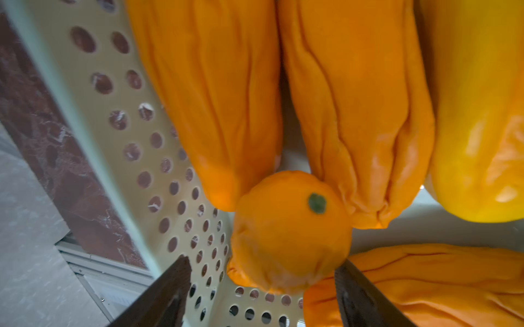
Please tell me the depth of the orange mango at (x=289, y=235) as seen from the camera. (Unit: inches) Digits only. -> 2.8
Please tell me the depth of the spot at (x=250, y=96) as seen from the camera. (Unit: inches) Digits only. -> 3.1
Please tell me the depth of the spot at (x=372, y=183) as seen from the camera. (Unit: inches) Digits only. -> 3.2
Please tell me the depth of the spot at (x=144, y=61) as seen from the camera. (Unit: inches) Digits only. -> 3.4
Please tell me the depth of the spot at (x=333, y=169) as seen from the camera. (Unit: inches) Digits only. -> 3.4
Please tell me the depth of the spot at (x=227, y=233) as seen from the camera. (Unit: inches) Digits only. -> 7.2
